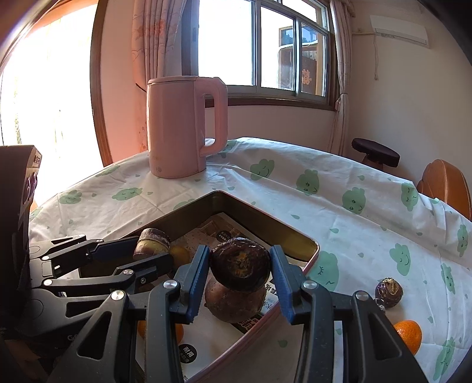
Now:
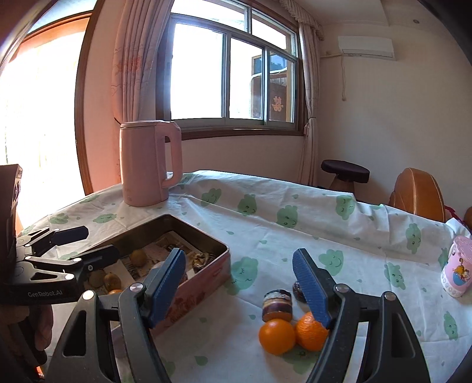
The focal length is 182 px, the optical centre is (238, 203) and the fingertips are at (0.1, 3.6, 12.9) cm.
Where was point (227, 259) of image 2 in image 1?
[314, 259]
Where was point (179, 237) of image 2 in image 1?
[232, 221]
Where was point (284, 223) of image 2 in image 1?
[350, 208]
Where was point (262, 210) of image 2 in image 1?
[325, 190]
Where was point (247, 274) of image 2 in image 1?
[328, 275]
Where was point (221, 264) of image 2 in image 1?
[309, 267]
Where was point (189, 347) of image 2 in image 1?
[269, 380]
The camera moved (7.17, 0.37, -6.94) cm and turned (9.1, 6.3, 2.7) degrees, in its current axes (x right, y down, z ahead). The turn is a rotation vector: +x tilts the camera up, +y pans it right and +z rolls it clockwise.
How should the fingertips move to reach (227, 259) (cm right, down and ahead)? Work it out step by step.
Match in image 1: (314, 259)
Lens distortion: too large to triangulate
Depth by eye ≈ 22.0 cm
Right of the camera ≈ -1.3 cm
Down from the camera ≈ 7.0 cm
Offset = (right, down, depth) - fingertips = (-1.3, 7.0, 22.0) - (0.1, 3.6, 12.9) = (-1.4, 3.4, 9.1) cm
Is that point where the fingertips would close? no
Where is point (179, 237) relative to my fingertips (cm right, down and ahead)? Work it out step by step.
Match in image 1: (232, 221)
Lens distortion: too large to triangulate
Depth by eye ≈ 30.3 cm
Right of the camera ≈ -10.3 cm
Down from the camera ≈ 6.0 cm
Offset = (right, down, depth) - fingertips = (-10.3, 6.0, 30.3) - (0.1, 3.6, 12.9) = (-10.4, 2.4, 17.4) cm
Is that point where the fingertips would close? no
